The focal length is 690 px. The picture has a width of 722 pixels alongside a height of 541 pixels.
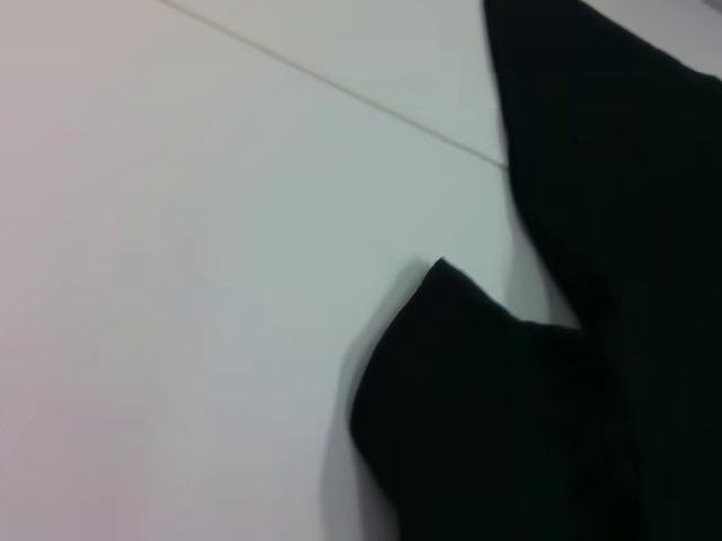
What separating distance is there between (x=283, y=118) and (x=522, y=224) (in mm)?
135

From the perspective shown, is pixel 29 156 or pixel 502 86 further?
pixel 502 86

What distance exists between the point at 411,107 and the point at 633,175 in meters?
0.16

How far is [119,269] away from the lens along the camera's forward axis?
0.725 feet

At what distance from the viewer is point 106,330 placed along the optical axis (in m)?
0.21

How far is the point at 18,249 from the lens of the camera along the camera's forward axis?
0.21 meters

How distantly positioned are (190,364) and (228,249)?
0.170 ft

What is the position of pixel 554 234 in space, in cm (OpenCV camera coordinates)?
(10.4, -2.1, 35.8)

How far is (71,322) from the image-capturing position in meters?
0.20

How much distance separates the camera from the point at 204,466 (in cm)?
19.5

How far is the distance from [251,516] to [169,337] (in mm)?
60

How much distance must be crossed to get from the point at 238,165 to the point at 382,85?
126 millimetres

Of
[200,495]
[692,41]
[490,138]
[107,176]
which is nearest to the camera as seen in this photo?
[200,495]

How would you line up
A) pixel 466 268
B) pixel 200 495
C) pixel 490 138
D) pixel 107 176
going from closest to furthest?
pixel 200 495 < pixel 107 176 < pixel 466 268 < pixel 490 138

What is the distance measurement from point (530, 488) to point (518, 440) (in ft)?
0.06

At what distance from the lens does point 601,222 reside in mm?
387

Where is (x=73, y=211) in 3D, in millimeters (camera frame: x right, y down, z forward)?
(-91, -21, 226)

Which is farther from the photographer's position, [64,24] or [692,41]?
[692,41]

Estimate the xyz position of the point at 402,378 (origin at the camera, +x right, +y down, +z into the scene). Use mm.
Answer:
(18, 37, 247)

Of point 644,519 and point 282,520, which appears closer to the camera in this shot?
point 282,520

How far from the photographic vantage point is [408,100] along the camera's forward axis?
0.38 metres

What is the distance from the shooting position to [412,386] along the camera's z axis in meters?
0.25

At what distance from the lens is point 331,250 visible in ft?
0.90
